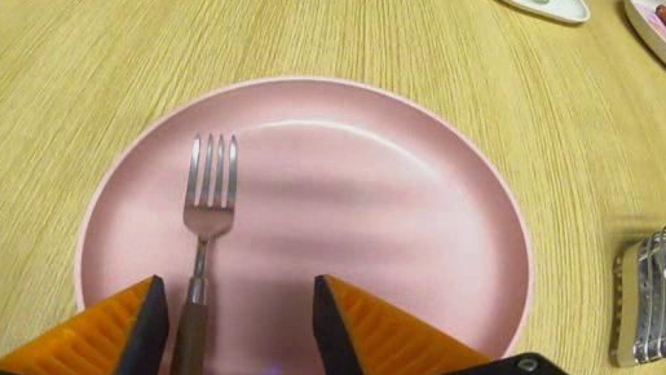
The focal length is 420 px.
Let me know whether the pink round plate near column 386, row 202 is farther from the camera than 50 cm. Return a boolean. false
When you look at this picture and think about how far things are from the camera, which would you say is nearer, the spot at pixel column 159, row 36 or the spot at pixel column 198, row 314? spot at pixel column 198, row 314
Tell which is farther away: the spot at pixel column 448, row 10 or the fork near column 194, row 279. spot at pixel column 448, row 10
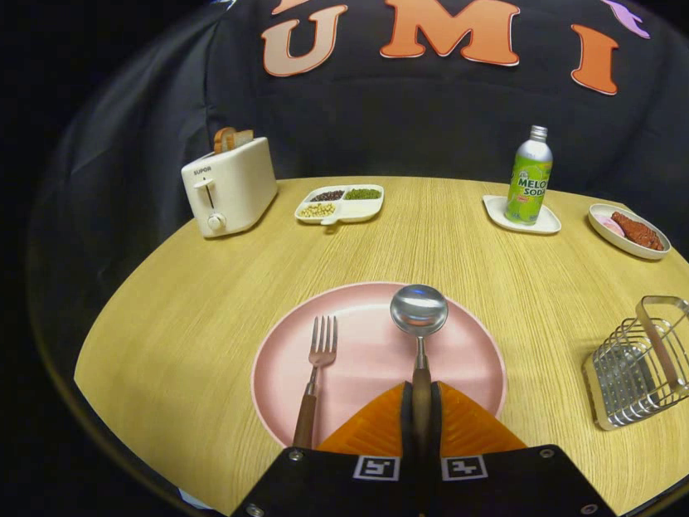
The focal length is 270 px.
Let me know whether the fork near column 314, row 380 is farther from the camera than 40 cm. Return a boolean. false
When you look at this picture and think about how far things are from the camera, which would you say is nearer, the pink plate near column 466, row 355 or the soda bottle near column 529, row 177? pink plate
Tell which is farther away: the divided snack tray near column 341, row 203 or the spot at pixel column 294, row 183. spot at pixel column 294, row 183
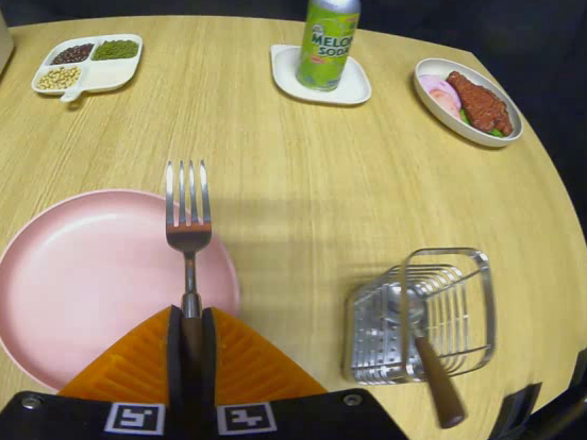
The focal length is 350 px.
Let me know whether the pink plate near column 88, row 285 is farther from the camera than 10 cm. Return a boolean. true
When you look at this picture and think about how far things are from the camera, which would you say is nearer, the spot at pixel column 105, row 405 or the spot at pixel column 272, row 156? spot at pixel column 105, row 405
Tell which is farther away: the spot at pixel column 352, row 236 or the spot at pixel column 85, row 234. spot at pixel column 352, row 236
